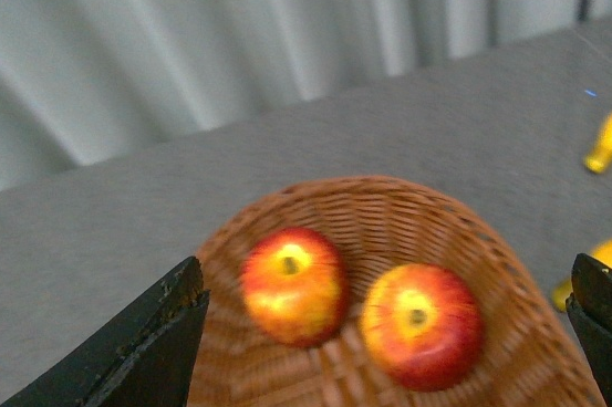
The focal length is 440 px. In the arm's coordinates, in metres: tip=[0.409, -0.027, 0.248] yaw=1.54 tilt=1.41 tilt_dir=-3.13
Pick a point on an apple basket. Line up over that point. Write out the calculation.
Apple basket: pixel (531, 378)
Where the gripper would land: below the picture
Error right in the picture ≈ 0.057 m
Error up in the picture ≈ 0.044 m
Picture right, in the arm's axes = (cos(yaw), sin(yaw)) = (cos(1.54), sin(1.54)) = (0.031, 1.000)
Picture up, in the arm's axes = (-sin(yaw), cos(yaw)) = (-1.000, 0.031)
Move = error right × picture right + error up × picture up = 0.057 × (0.031, 1.000) + 0.044 × (-1.000, 0.031) = (-0.042, 0.058) m
Target = tip + move = (0.409, -0.027) + (-0.042, 0.058) = (0.367, 0.031) m
Length of the move = √((-0.042)² + 0.058²) = 0.072 m
Lined up before moving (within 0.02 m)? 0.072 ≥ 0.02, so no
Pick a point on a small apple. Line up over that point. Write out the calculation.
Small apple: pixel (421, 323)
Where the gripper would land: below the picture
Error right in the picture ≈ 0.004 m
Error up in the picture ≈ 0.065 m
Picture right, in the arm's axes = (cos(yaw), sin(yaw)) = (cos(1.54), sin(1.54)) = (0.031, 1.000)
Picture up, in the arm's axes = (-sin(yaw), cos(yaw)) = (-1.000, 0.031)
Move = error right × picture right + error up × picture up = 0.004 × (0.031, 1.000) + 0.065 × (-1.000, 0.031) = (-0.065, 0.006) m
Target = tip + move = (0.409, -0.027) + (-0.065, 0.006) = (0.344, -0.021) m
Length of the move = √((-0.065)² + 0.006²) = 0.065 m
Lined up before moving (within 0.02 m)? 0.065 ≥ 0.02, so no
